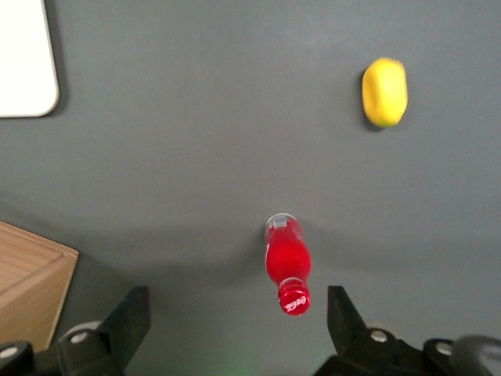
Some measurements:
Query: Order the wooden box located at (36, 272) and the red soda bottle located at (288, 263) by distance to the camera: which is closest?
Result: the red soda bottle
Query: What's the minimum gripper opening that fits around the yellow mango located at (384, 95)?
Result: 5.2cm
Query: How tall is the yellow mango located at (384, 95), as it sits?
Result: 4.5cm
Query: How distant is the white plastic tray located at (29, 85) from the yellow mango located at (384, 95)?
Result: 45.5cm
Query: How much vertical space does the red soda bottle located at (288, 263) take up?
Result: 19.4cm
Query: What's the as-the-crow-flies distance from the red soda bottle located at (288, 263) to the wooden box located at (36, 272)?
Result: 31.8cm
